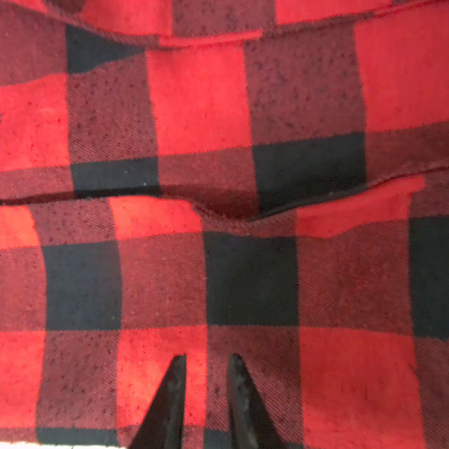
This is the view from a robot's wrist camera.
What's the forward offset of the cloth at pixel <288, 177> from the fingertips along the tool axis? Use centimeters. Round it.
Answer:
4 cm.
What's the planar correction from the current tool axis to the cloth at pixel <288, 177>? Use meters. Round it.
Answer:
0.03 m to the right, 0.05 m up.
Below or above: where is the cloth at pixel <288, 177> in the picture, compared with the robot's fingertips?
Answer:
Above.
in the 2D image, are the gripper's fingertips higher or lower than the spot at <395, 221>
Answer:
Lower.
